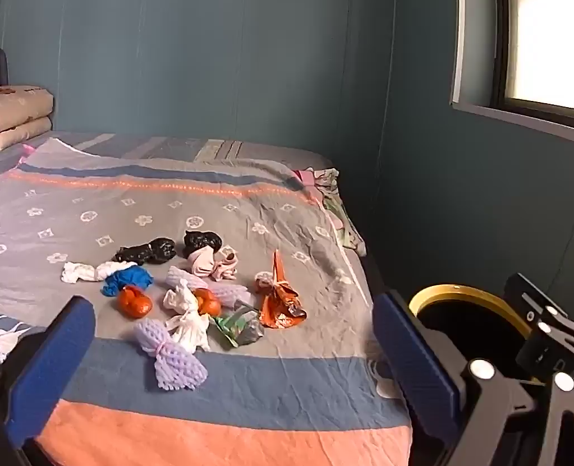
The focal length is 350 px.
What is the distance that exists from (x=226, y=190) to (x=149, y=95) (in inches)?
46.92

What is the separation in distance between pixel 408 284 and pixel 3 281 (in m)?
1.322

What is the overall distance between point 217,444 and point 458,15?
132.4cm

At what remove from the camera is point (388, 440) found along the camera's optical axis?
1.184 feet

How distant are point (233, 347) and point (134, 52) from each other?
6.215 feet

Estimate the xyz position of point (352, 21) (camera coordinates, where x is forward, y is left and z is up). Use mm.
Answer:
(1624, -407, 1146)

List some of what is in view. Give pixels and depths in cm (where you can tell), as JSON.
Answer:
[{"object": "purple foam net", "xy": [171, 358]}, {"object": "orange wrapper", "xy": [280, 302], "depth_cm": 56.8}, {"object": "bed", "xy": [233, 442], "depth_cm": 33.6}, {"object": "window", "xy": [564, 5]}, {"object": "green wrapper", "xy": [239, 326], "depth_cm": 49.0}, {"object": "blue bag", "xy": [127, 281], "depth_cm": 55.6}]

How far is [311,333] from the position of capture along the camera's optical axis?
1.777ft

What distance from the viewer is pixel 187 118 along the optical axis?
6.112ft

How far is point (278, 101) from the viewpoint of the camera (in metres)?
1.822

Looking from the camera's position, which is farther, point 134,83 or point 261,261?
point 134,83

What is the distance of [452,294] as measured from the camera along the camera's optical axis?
0.575 metres

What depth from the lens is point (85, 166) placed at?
1.039 m

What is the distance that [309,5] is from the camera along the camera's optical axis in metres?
1.594

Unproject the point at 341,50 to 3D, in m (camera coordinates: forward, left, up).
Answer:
(1.696, -0.335, 0.989)

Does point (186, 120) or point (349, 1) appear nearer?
point (349, 1)

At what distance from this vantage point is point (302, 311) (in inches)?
22.65

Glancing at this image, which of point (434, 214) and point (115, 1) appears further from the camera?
point (115, 1)
